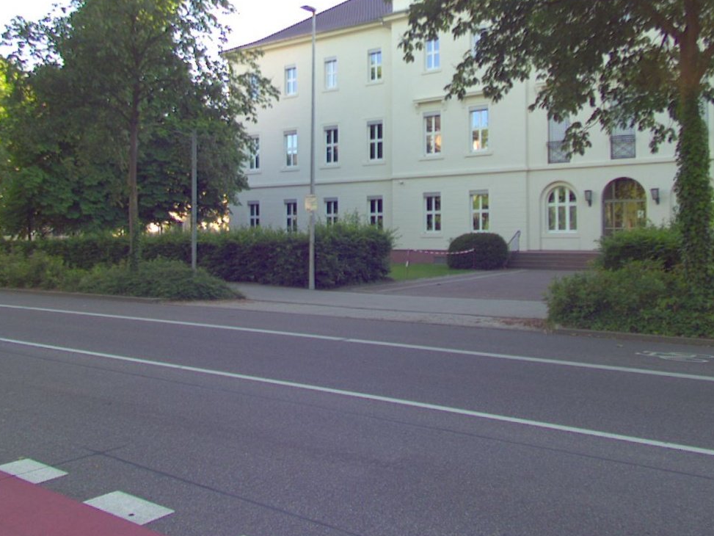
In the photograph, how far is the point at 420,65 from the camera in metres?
38.1

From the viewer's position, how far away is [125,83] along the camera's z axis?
19078mm

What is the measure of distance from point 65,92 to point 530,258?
20.9 meters

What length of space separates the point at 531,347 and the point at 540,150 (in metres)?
25.6

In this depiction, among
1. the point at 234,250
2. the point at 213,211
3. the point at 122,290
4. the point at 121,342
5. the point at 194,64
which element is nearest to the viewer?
the point at 121,342

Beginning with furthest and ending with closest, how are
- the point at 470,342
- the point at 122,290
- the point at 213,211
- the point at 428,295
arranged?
the point at 213,211, the point at 428,295, the point at 122,290, the point at 470,342

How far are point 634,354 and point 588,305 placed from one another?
2803 millimetres

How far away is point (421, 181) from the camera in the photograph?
3823 cm

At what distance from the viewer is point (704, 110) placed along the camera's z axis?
1200 cm

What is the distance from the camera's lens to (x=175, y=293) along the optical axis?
18237mm

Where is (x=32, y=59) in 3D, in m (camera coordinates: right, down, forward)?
(-9.49, -5.92, 20.34)

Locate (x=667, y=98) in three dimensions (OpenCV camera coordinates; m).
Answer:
(6.02, -3.23, 14.73)

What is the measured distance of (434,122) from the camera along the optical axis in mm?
38018

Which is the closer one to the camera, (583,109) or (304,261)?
(583,109)

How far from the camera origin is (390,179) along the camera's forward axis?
39.2 metres

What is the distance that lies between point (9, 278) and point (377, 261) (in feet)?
38.6

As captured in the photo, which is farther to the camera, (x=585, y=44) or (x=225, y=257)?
(x=225, y=257)

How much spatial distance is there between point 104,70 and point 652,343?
1609 centimetres

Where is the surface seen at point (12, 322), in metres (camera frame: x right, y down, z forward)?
(-6.18, 0.97, 12.72)

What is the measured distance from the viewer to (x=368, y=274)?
24.5 metres

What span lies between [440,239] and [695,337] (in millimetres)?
26257

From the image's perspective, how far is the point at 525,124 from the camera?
1375 inches

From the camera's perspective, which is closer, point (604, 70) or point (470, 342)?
point (470, 342)
